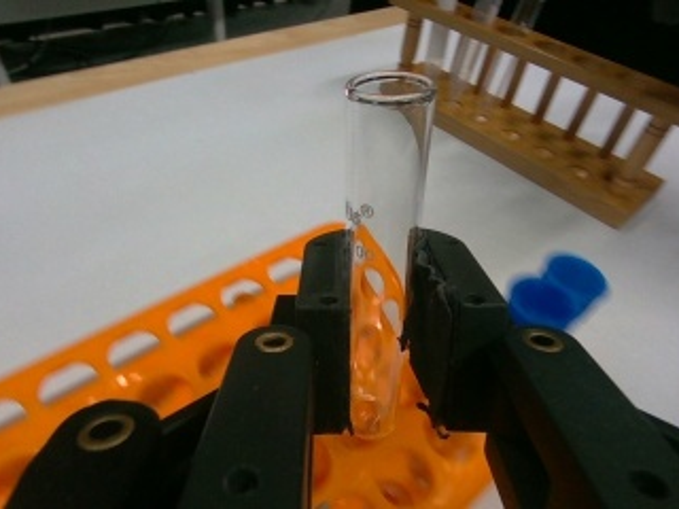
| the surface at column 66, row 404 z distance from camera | 14.7 centimetres. |
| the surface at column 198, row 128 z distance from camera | 35.9 centimetres. |
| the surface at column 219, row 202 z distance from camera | 29.9 centimetres. |
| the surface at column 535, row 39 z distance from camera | 32.2 centimetres. |
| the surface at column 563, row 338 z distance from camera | 7.3 centimetres. |
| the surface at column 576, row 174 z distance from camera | 33.7 centimetres. |
